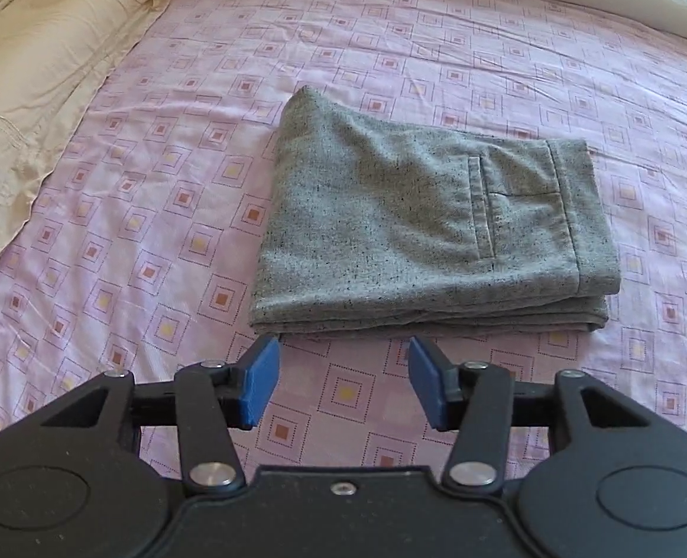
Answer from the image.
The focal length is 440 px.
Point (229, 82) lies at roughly 18.9 inches from the camera.
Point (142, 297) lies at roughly 14.3 inches from the camera.
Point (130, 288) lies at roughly 14.5 inches from the camera.
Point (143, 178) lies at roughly 16.7 inches from the camera.
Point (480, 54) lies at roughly 18.8 inches from the camera.
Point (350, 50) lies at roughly 19.3 inches from the camera.
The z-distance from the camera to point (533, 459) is 10.6 inches.
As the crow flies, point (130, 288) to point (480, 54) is 18.7 inches.
